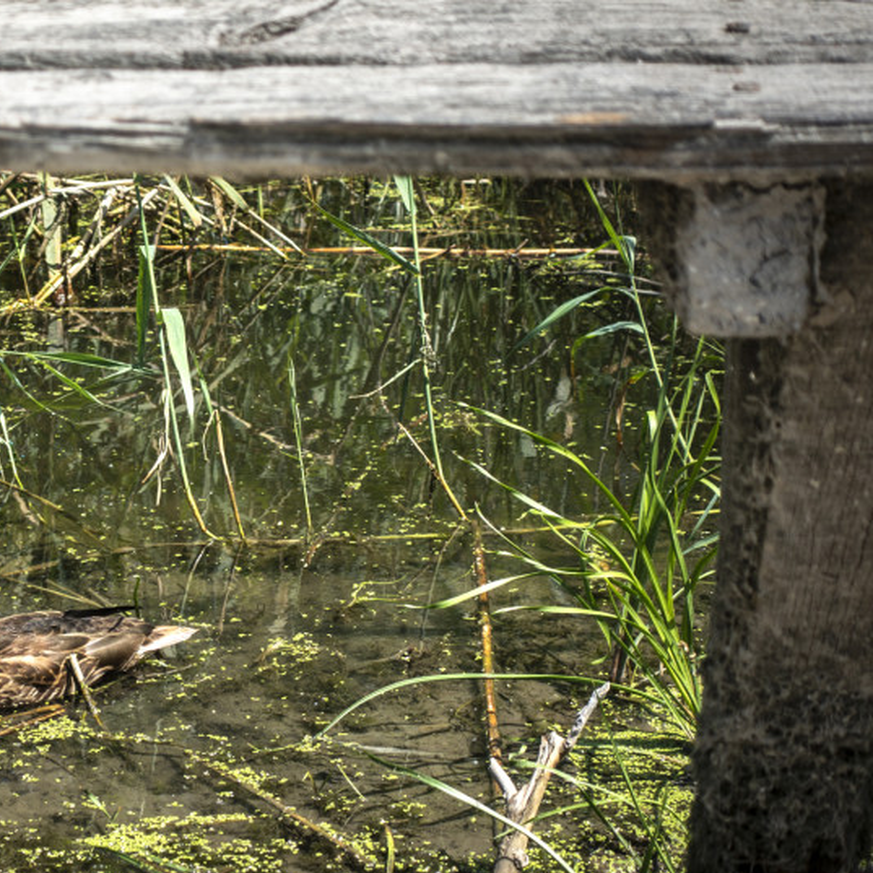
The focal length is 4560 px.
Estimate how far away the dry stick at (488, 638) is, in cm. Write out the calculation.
Opposite edges: (476, 519), (496, 757)
True size ~ 18.5 cm
Size in pixels = sqrt((496 - 476)**2 + (757 - 519)**2) = 239 px
Distance from the camera = focal length * true size / size in pixels = 4560 * 18.5 / 239 = 353.0 cm
